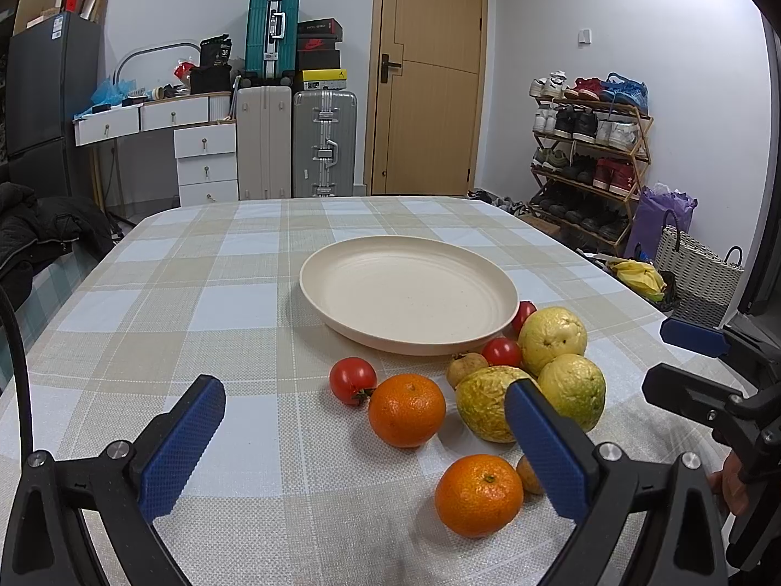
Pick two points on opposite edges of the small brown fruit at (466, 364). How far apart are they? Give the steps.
True size ≈ 3.2 cm
Edge pixels: (446, 378), (481, 355)
Size in the image = √((481 - 446)² + (378 - 355)²) = 42 px
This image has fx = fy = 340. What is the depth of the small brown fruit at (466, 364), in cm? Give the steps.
Depth = focal length · true size / size in the image = 340 · 3.2 / 42 = 25.9 cm
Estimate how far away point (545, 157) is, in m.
2.03
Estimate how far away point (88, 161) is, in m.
1.62
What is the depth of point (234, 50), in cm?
195.3
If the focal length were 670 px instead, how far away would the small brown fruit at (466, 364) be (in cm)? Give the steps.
Depth = focal length · true size / size in the image = 670 · 3.2 / 42 = 51.0 cm
